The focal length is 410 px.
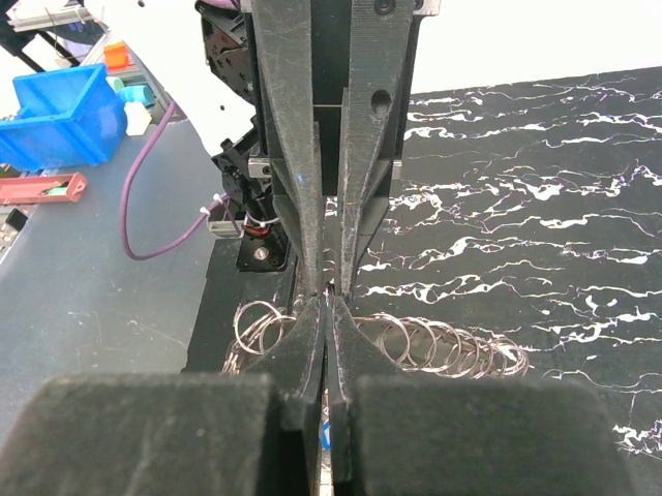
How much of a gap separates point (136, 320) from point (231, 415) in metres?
0.566

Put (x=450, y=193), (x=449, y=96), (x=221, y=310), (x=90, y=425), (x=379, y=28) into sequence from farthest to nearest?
(x=449, y=96)
(x=450, y=193)
(x=221, y=310)
(x=379, y=28)
(x=90, y=425)

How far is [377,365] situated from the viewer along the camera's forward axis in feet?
0.276

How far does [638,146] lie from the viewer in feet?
1.750

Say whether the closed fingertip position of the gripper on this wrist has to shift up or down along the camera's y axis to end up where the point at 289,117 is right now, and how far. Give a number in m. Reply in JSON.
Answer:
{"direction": "up", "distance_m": 0.071}

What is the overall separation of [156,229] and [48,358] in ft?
0.732

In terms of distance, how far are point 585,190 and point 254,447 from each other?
1.930 ft

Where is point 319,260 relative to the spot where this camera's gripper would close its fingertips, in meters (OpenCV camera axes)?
(-0.003, -0.016, 0.003)

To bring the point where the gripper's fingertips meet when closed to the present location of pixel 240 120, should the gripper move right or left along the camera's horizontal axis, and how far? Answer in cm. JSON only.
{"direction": "left", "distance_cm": 10.1}

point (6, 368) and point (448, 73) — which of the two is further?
point (448, 73)

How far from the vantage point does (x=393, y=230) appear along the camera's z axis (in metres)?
0.533

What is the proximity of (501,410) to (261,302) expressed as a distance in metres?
0.493

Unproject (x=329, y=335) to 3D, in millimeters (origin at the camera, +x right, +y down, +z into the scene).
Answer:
(-1, 21, 104)

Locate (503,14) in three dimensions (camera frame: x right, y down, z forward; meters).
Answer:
(0.260, -0.360, 0.608)

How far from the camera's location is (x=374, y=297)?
48.4 centimetres

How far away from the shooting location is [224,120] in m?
0.446

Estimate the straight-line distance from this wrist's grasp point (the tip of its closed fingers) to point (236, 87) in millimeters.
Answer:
226

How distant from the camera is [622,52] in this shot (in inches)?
24.87

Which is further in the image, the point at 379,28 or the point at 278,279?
the point at 278,279

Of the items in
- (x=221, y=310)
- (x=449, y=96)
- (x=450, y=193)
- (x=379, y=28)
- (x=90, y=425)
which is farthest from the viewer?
(x=449, y=96)

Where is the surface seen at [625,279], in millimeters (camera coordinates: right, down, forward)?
(320, 30, 437)

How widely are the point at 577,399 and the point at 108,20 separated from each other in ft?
1.577

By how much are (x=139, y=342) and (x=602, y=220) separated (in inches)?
23.25

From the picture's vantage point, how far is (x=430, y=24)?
24.65 inches

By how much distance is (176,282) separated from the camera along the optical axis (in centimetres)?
55.5

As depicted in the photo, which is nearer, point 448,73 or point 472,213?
point 472,213

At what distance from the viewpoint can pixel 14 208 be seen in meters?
0.692
